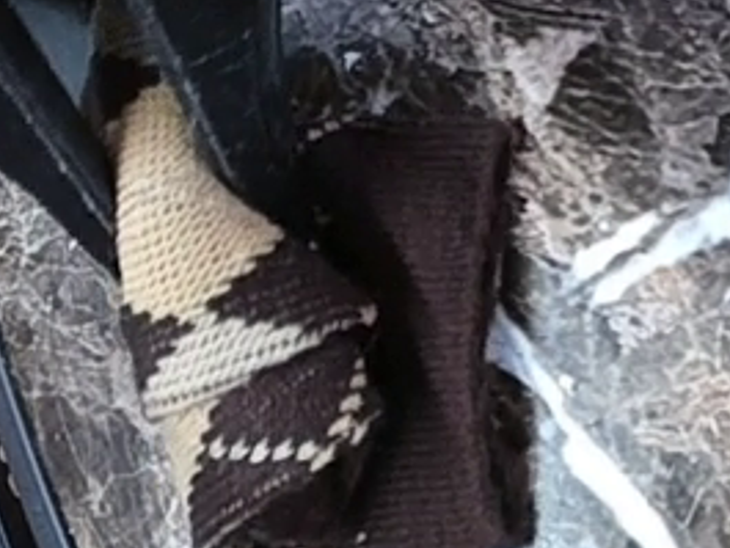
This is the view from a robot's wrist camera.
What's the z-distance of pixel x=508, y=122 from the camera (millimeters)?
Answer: Roughly 149mm.
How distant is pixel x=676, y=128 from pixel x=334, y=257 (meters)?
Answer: Roughly 0.056m.
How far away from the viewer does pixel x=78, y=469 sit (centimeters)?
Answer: Roughly 18.1cm.
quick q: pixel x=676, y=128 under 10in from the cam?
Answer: Yes.
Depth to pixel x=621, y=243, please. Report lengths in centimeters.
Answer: Roughly 13.6cm.
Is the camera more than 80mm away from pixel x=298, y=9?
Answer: Yes.
